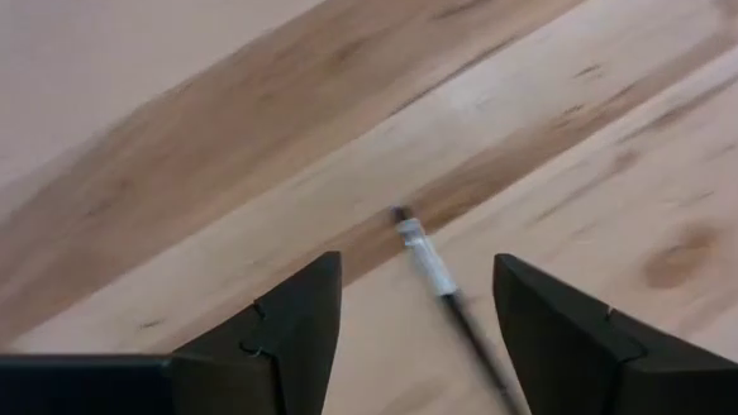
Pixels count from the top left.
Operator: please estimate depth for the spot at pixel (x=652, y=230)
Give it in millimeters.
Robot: 166
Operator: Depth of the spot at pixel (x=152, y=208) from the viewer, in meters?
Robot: 0.138
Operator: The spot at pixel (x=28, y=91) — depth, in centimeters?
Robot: 12.8
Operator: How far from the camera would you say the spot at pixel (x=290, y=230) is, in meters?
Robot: 0.145
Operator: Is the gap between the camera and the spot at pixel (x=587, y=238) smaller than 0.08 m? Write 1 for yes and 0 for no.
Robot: 0
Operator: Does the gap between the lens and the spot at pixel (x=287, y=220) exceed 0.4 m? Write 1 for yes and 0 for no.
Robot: 0
